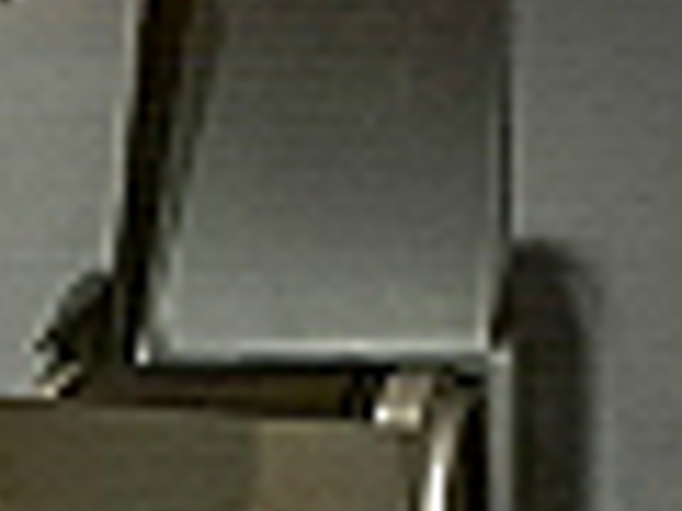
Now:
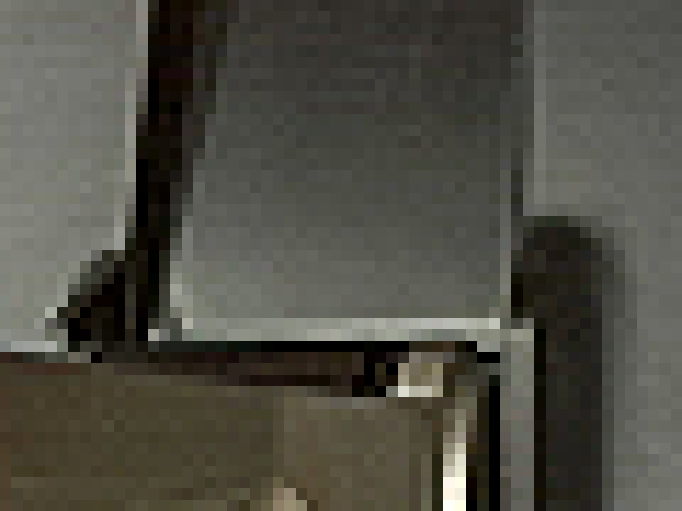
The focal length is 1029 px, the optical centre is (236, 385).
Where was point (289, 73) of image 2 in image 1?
[276, 95]
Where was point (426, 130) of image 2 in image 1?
[411, 153]
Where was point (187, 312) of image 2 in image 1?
[175, 332]
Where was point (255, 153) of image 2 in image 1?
[242, 174]
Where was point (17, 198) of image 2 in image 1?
[5, 219]
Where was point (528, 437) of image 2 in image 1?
[512, 461]
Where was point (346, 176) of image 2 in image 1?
[333, 197]
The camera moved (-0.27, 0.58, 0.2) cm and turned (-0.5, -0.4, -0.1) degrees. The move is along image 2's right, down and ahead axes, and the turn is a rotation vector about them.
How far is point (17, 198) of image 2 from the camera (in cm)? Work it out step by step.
Same point in image 1: (5, 219)
Lens distortion: small
Corrected for the turn = (5, 219) rotated by (0.5, 0.4, 0.1) degrees = (13, 210)
Shift in y = 210 - 198 = 12 px
Pixels from centre = 210 - 385 = -175 px
Depth = (focal length × move down - pixels from centre × move ahead) / shift = (1029 × 0.58 - (-175) × 0.2) / 12 = (596.82 - (-35)) / 12 = 631.82 / 12 = 52.7 cm
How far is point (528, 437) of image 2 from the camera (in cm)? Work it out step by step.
Same point in image 1: (512, 461)
Lens distortion: small
Corrected for the turn = (512, 461) rotated by (0.5, 0.4, 0.1) degrees = (519, 453)
Shift in y = 453 - 437 = 16 px
Pixels from centre = 453 - 385 = 68 px
Depth = (focal length × move down - pixels from centre × move ahead) / shift = (1029 × 0.58 - 68 × 0.2) / 16 = (596.82 - 13.6) / 16 = 583.22 / 16 = 36.5 cm
